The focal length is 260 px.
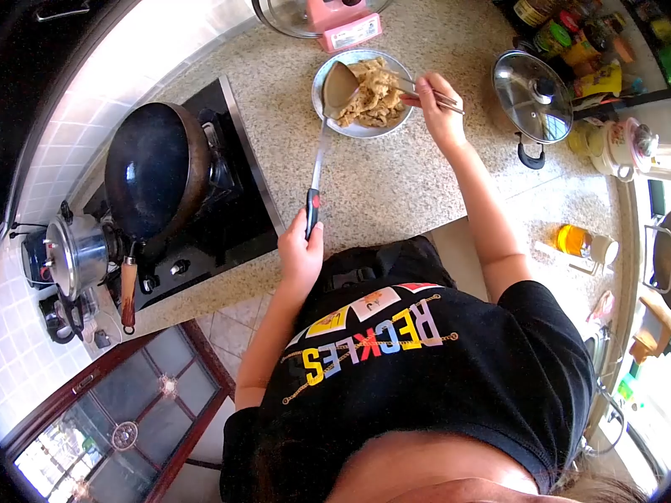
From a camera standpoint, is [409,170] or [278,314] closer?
[278,314]

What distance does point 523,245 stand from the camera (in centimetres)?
49.8

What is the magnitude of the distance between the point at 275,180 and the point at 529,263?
63.5cm

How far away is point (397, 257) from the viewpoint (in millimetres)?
413

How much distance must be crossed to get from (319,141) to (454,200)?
30.6cm

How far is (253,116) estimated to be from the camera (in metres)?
0.51

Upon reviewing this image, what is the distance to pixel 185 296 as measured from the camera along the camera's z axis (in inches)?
24.85

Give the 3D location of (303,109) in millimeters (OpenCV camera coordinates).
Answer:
(-70, -302, 490)

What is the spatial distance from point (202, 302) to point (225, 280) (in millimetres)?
109

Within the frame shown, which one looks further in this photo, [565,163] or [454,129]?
[565,163]

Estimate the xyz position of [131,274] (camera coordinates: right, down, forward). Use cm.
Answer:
(-40.2, 4.7, 39.2)

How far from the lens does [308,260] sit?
37.5cm

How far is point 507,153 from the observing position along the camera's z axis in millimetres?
457

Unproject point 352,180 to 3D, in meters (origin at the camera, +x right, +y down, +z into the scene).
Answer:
(0.035, -0.144, 0.515)

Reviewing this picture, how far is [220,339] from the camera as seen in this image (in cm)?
171.9

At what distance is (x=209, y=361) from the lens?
164.9 centimetres

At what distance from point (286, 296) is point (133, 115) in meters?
0.49

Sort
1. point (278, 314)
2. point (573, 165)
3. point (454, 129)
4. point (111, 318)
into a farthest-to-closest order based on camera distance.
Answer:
point (111, 318) → point (573, 165) → point (278, 314) → point (454, 129)

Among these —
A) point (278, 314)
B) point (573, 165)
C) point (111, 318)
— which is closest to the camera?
point (278, 314)

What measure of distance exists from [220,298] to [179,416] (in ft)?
4.18

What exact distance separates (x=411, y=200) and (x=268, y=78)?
0.43 m

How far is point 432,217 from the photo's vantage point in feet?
1.67
